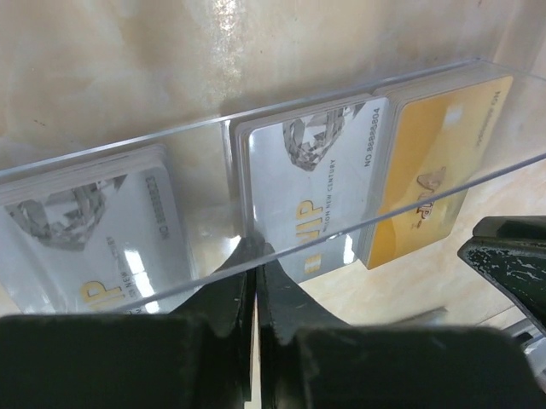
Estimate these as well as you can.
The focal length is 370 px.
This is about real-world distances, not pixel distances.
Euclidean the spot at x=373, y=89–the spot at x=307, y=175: 42 millimetres.
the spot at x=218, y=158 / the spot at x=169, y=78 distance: 33 millimetres.
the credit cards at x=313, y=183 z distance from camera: 139 millimetres.
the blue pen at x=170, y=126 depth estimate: Not in view.
